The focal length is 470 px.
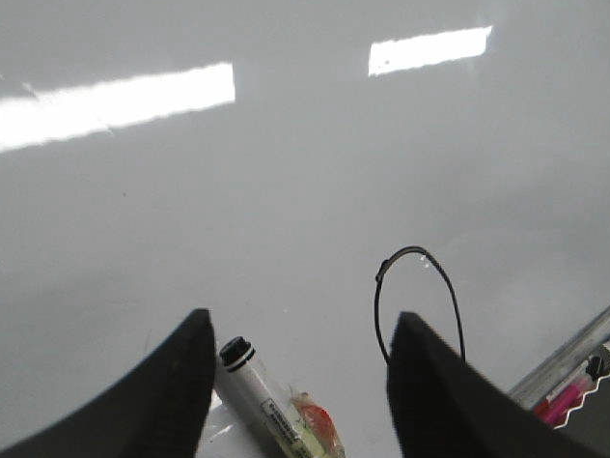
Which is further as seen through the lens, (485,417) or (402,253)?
(402,253)

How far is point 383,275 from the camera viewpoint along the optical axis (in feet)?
0.958

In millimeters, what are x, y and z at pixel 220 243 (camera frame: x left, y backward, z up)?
(42, -235, -7)

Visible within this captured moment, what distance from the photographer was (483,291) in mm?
345

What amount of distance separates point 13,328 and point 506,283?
317 millimetres

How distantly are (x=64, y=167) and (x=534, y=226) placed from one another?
34.8 centimetres

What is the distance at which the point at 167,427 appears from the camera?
2.89 inches

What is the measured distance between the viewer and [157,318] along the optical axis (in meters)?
0.215

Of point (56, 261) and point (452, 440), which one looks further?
point (56, 261)

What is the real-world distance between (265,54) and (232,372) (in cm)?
16.8

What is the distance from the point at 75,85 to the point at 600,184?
47.2cm

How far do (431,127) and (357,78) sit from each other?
70 mm

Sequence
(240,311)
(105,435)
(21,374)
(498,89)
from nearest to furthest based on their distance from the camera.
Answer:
(105,435) → (21,374) → (240,311) → (498,89)

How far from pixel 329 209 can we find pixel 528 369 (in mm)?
214

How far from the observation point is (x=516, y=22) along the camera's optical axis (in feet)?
1.352

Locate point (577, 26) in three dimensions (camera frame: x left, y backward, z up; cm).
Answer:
(-27.6, -47.7, 20.5)

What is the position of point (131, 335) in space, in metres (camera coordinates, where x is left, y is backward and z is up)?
(0.075, -0.209, -0.046)

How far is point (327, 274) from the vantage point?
0.269 m

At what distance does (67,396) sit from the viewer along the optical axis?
19.3 centimetres

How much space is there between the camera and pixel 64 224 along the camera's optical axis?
19.7 cm

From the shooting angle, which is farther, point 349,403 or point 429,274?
point 429,274

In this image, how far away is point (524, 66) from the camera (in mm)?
412

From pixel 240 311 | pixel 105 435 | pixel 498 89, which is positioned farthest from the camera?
pixel 498 89
